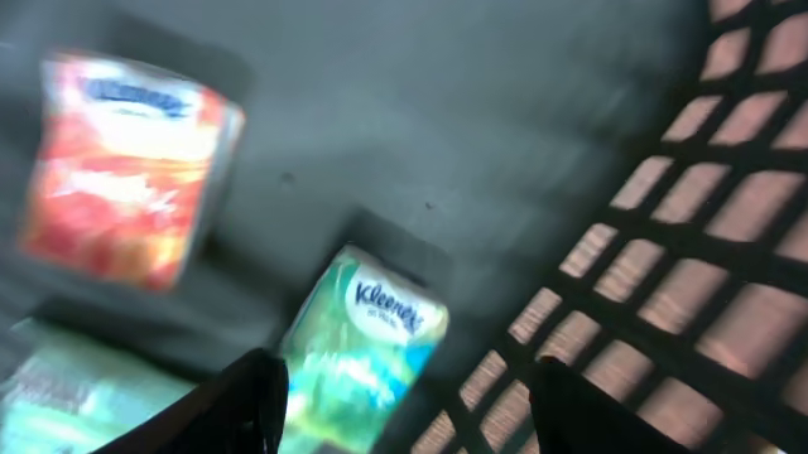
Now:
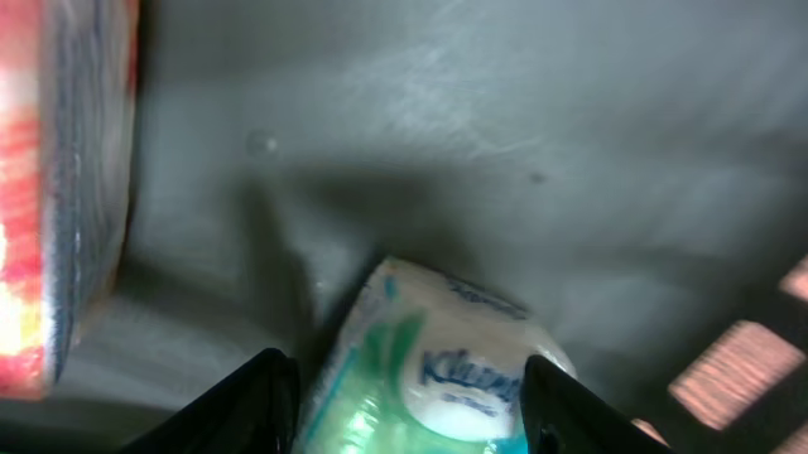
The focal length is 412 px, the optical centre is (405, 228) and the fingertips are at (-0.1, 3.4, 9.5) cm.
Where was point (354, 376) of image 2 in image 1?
[321, 295]
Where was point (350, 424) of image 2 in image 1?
[318, 321]
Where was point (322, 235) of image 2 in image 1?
[312, 232]
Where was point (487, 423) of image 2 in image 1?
[392, 330]
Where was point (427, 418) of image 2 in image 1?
[358, 321]
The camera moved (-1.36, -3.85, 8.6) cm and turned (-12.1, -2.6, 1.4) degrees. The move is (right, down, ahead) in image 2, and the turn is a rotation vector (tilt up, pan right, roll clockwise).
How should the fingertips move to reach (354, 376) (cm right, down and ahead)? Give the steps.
In image 1: (321, 295)
Lens distortion: small
Corrected for the turn = (321, 295) rotated by (12.1, 2.6, -1.4) degrees = (342, 209)
Parallax in y = 209 - 376 = -167 px
Pixels from centre = 209 - 228 = -19 px
Depth = (focal length * move down - pixels from centre * move ahead) / parallax = (412 * (-3.85) - (-19) * 8.6) / (-167) = (-1586.2 - (-163.4)) / (-167) = -1422.8 / (-167) = 8.5 cm
Right of the camera = (x - centre x) * depth / focal length = (354 - 405) * 8.5 / 412 = -1.1 cm
Down from the camera = (y - centre y) * depth / focal length = (376 - 228) * 8.5 / 412 = 3.1 cm
Offset = (right, down, depth) - fingertips = (-1.1, 3.1, 8.5) - (-0.1, 3.4, 9.5) = (-1.0, -0.3, -1.0) cm
Between the fingers? yes
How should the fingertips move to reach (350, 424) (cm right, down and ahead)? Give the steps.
In image 1: (318, 321)
Lens distortion: small
Corrected for the turn = (318, 321) rotated by (12.1, 2.6, -1.4) degrees = (340, 234)
Parallax in y = 234 - 424 = -190 px
Pixels from centre = 234 - 228 = 6 px
Depth = (focal length * move down - pixels from centre * move ahead) / parallax = (412 * (-3.85) - 6 * 8.6) / (-190) = (-1586.2 - 51.6) / (-190) = -1637.8 / (-190) = 8.6 cm
Right of the camera = (x - centre x) * depth / focal length = (350 - 405) * 8.6 / 412 = -1.1 cm
Down from the camera = (y - centre y) * depth / focal length = (424 - 228) * 8.6 / 412 = 4.1 cm
Offset = (right, down, depth) - fingertips = (-1.1, 4.1, 8.6) - (-0.1, 3.4, 9.5) = (-1.0, 0.7, -0.9) cm
Between the fingers? yes
